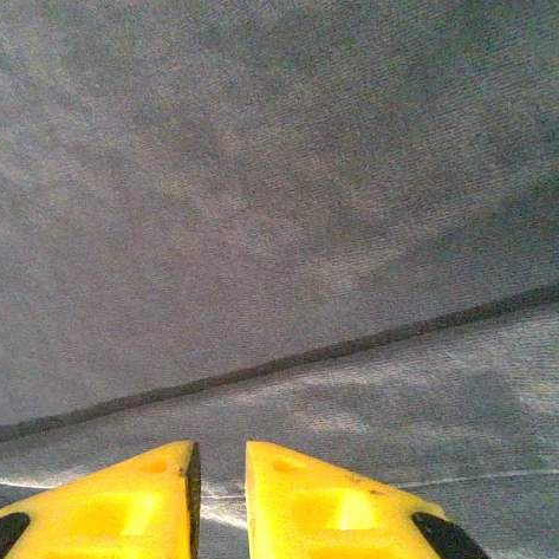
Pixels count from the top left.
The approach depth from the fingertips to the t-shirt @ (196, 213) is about 7.8 cm.
